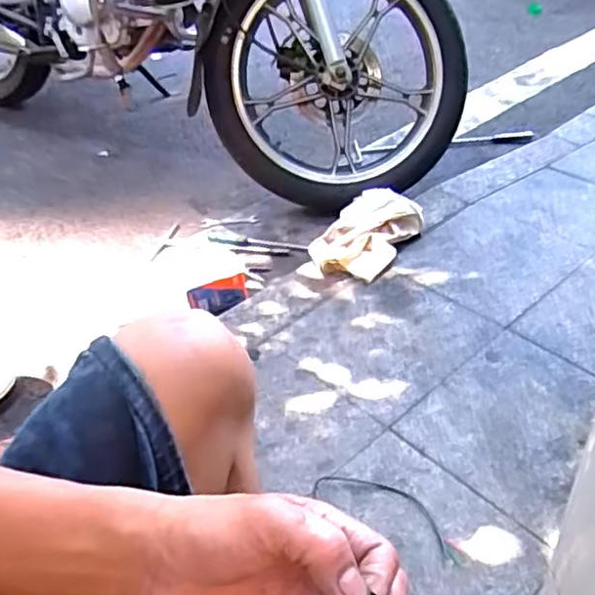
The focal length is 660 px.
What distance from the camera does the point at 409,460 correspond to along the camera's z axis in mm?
934

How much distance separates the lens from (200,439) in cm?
43.6

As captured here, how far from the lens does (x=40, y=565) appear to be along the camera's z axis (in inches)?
13.29

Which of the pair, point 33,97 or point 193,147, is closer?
point 193,147

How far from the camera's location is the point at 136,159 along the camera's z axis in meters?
1.799

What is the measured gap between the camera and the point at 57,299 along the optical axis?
1.435 m

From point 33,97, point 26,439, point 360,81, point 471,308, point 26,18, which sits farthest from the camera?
point 33,97

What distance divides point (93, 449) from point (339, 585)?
18.7 centimetres

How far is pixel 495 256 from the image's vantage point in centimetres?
126.5

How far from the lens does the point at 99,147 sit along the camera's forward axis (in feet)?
6.036

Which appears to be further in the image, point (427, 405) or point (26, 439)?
point (427, 405)

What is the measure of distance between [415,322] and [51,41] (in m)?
1.255

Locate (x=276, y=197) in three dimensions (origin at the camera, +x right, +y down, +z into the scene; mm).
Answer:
(-49, -237, 1566)

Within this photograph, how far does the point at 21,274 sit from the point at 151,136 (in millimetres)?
599

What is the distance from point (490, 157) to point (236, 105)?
2.142ft

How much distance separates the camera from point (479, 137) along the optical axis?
1.719m

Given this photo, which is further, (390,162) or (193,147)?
(193,147)

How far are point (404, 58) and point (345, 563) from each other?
2220 mm

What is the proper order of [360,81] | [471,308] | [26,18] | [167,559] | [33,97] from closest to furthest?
[167,559] < [471,308] < [360,81] < [26,18] < [33,97]

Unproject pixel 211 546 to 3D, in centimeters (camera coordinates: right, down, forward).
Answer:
(-4.0, 11.6, 31.3)

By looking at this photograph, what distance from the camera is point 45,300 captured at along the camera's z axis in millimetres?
1437

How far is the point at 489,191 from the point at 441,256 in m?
0.279

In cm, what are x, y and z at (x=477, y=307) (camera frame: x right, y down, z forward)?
(32.5, 1.7, 116.6)
